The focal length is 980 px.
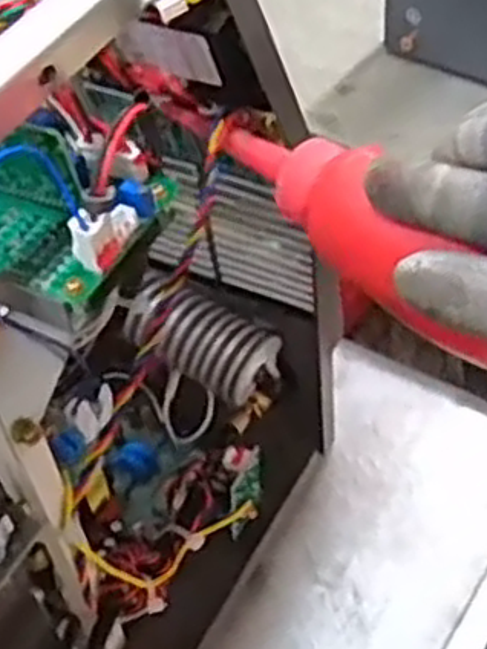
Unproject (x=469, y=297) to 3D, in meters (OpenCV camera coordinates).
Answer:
(0.062, -0.007, 0.267)

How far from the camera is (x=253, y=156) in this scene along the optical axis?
1.147 feet

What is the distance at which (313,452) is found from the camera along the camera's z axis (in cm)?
51.7

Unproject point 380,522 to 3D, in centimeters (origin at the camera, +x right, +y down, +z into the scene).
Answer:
(7.2, 10.4, 51.0)

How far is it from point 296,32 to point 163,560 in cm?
52.8

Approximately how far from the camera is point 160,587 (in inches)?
16.66

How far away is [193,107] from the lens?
1.221 feet

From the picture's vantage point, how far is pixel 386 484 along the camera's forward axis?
52.6cm

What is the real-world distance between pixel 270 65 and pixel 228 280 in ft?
0.551

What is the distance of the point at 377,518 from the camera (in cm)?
51.2

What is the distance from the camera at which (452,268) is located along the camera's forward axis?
27.2 cm

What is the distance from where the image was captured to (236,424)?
1.658ft

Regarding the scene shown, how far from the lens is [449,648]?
18.02 inches

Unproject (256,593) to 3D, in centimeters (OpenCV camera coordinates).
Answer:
(0.7, 13.3, 48.4)
